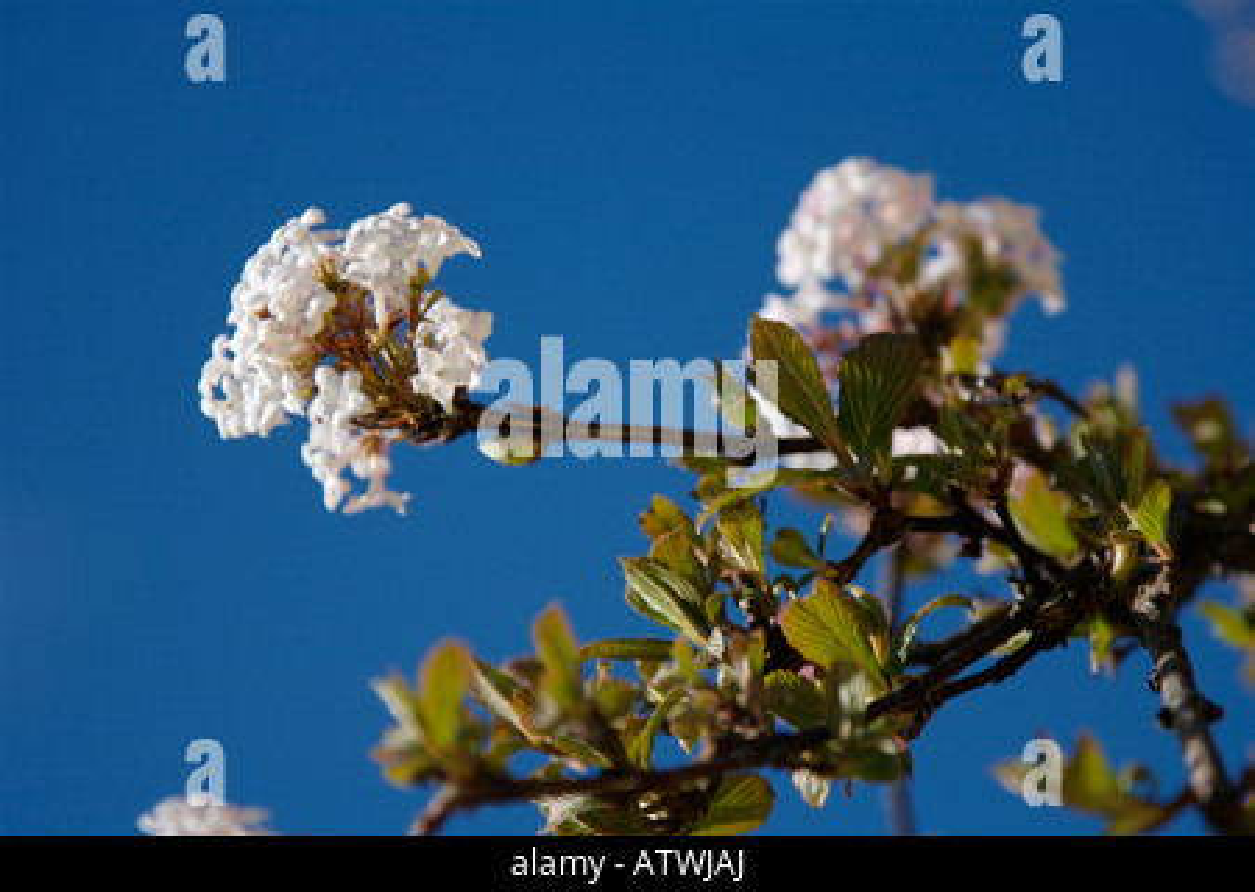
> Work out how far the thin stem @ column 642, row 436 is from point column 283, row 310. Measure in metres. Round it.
0.08 m
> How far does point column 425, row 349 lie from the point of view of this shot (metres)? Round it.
0.43 m
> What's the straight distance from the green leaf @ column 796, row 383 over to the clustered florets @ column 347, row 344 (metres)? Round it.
0.10 m
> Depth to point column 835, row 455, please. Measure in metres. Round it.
0.43 m
